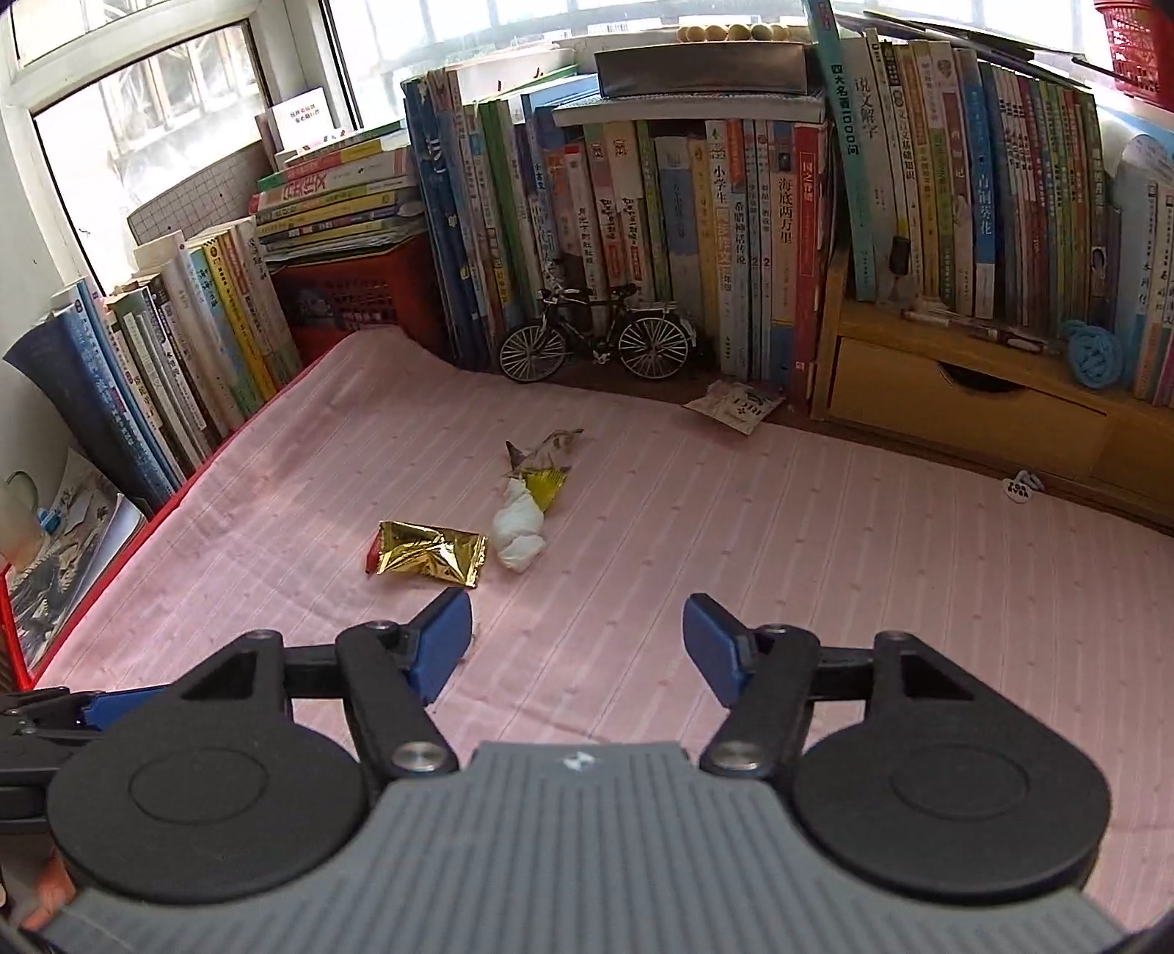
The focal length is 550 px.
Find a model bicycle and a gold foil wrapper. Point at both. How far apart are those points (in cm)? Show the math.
Model bicycle: at (650, 339), depth ≈ 46.0 cm
Gold foil wrapper: at (446, 555), depth ≈ 34.7 cm
Gap in the image plane ≈ 22.3 cm
Depth gap = 46.0 − 34.7 = 11.3 cm
Distance = √(gap in the image plane² + depth gap²) = √(22.3² + 11.3²) = 25.0 cm
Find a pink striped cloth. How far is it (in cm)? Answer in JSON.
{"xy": [955, 584], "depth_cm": 28.4}
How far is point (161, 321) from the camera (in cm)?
41.4
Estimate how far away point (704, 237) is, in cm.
40.6
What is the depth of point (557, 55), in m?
0.46
